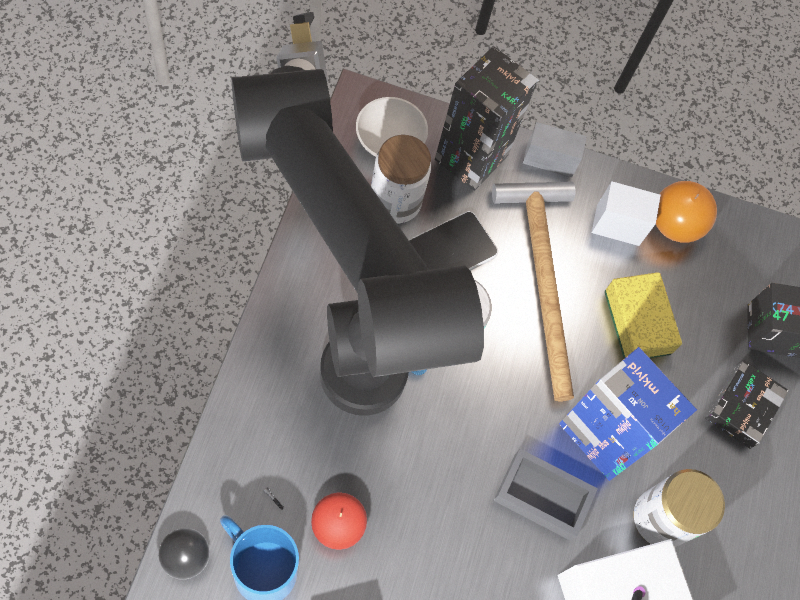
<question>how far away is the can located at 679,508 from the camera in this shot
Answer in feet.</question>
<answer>3.8 feet.</answer>
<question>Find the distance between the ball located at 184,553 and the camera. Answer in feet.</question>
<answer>3.7 feet.</answer>
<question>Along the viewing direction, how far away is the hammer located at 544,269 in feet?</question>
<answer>4.5 feet.</answer>
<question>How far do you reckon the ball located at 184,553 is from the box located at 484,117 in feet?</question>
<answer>2.0 feet.</answer>
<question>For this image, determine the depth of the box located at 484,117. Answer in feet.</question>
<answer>4.2 feet.</answer>
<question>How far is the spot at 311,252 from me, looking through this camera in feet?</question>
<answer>4.5 feet.</answer>
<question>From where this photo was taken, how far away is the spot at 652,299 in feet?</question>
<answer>4.4 feet.</answer>
